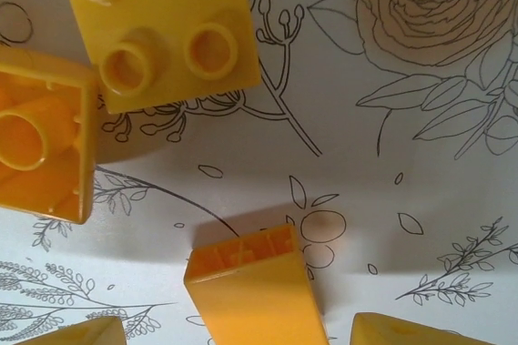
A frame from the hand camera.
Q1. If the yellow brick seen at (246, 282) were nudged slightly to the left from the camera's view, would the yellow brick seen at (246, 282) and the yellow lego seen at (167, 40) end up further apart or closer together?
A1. Closer together

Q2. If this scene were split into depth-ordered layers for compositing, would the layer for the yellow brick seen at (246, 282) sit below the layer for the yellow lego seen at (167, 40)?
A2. Yes

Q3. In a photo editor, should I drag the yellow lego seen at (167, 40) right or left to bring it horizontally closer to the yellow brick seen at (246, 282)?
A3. Right

